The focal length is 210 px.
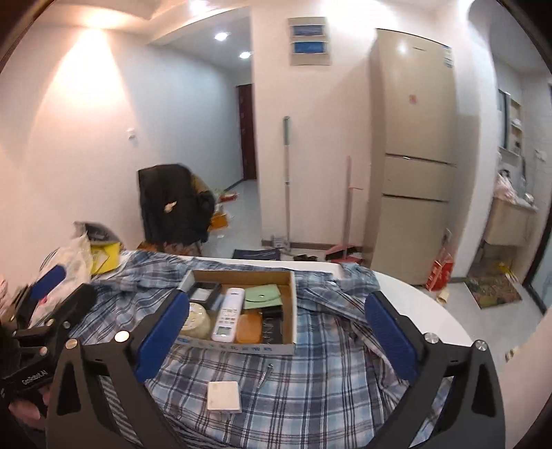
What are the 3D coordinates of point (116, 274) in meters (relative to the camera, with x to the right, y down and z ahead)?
(-0.442, 0.122, 0.462)

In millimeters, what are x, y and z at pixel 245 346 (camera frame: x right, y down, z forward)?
(-46, 182, 296)

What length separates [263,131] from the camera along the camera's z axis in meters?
1.61

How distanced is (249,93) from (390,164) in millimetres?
3845

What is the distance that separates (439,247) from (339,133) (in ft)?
3.75

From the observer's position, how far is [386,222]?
3.975ft

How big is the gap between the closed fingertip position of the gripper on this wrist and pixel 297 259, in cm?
170.2

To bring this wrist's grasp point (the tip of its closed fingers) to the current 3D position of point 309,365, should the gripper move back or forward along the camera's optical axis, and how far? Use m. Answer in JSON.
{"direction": "forward", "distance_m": 0.157}

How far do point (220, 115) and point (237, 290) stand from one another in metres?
3.77

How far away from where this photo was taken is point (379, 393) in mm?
213

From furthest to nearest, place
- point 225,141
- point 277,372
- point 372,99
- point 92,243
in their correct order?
point 225,141 > point 372,99 > point 92,243 > point 277,372

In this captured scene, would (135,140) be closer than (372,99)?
No

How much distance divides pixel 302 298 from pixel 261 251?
1536 mm

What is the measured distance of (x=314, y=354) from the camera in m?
0.30

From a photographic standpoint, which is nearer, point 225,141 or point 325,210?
point 325,210

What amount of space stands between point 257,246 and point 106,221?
4.913ft

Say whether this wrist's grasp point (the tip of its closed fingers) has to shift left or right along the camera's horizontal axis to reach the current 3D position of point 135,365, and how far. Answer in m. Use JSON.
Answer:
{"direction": "left", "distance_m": 0.052}

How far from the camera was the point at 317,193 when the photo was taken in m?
1.72

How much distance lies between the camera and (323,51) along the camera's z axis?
119.1cm

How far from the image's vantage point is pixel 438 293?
124.7cm

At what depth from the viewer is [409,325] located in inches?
2.74

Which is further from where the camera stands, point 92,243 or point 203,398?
point 92,243

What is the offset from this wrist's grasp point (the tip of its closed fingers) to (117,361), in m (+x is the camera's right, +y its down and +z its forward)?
(-0.055, 0.008, -0.083)

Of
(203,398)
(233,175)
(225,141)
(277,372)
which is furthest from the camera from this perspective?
(233,175)

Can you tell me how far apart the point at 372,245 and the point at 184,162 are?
2.49 meters

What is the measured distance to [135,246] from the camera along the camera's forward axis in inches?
73.23

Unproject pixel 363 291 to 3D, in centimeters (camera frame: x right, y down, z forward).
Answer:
(18.0, 12.4, 39.5)
